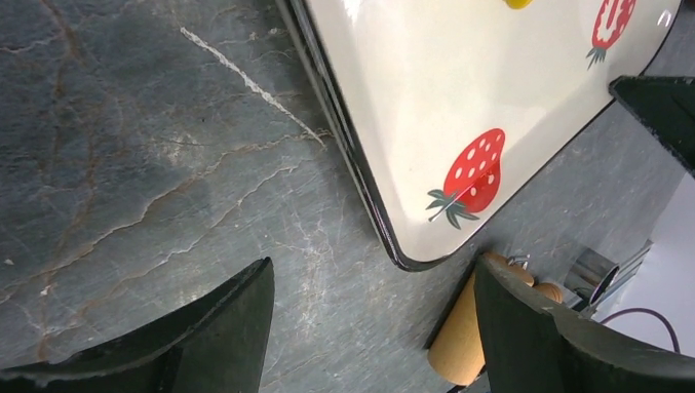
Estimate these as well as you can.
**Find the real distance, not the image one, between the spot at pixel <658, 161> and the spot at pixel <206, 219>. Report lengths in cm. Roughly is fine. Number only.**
55

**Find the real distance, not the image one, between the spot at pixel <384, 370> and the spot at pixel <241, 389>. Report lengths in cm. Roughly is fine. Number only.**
22

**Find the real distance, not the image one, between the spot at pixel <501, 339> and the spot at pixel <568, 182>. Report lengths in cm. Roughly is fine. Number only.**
29

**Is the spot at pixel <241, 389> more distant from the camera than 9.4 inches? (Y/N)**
N

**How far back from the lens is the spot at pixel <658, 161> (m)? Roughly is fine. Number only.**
0.51

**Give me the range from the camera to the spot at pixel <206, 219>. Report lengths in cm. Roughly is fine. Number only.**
16

